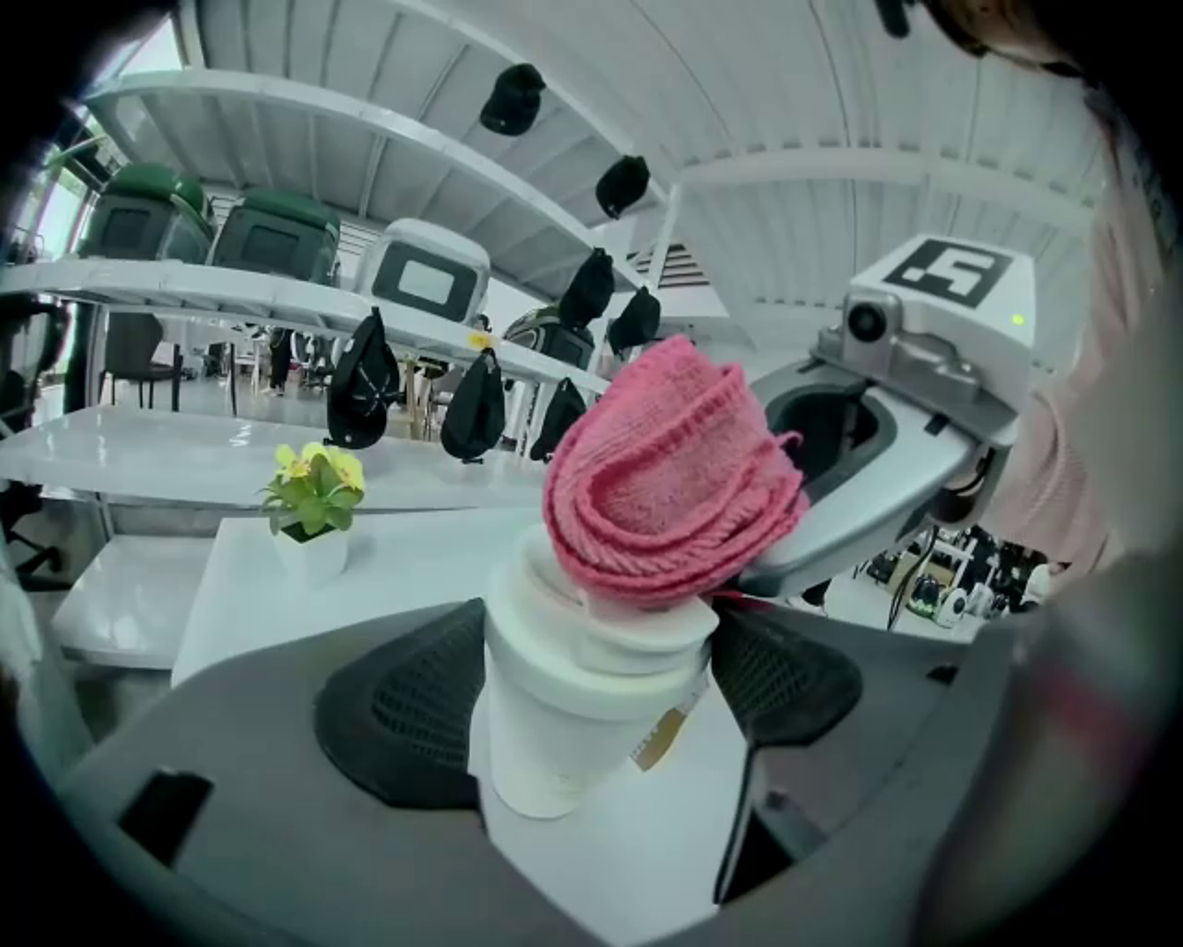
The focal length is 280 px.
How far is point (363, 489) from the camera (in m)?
0.258
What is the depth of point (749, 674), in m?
0.062
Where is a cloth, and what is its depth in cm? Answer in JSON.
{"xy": [666, 476], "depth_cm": 6.1}
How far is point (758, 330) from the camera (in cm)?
343.6
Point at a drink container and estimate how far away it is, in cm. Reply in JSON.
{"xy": [555, 724], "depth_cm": 6.9}
